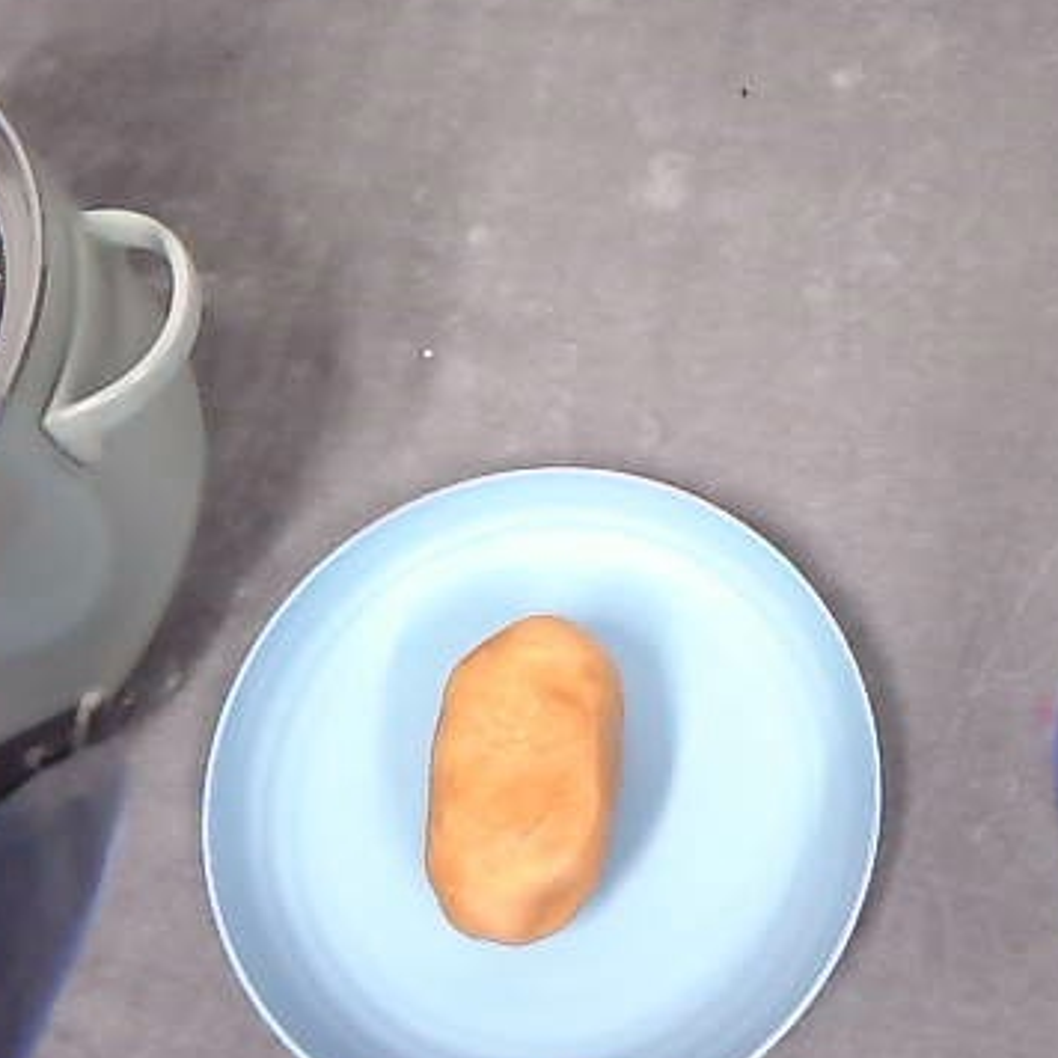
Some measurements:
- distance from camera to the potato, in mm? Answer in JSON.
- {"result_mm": 362}
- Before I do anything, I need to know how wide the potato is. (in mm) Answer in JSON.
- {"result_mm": 51}
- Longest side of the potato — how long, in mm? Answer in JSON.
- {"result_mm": 89}
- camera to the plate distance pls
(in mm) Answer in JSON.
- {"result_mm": 387}
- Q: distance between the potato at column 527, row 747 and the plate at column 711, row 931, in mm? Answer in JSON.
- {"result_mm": 82}
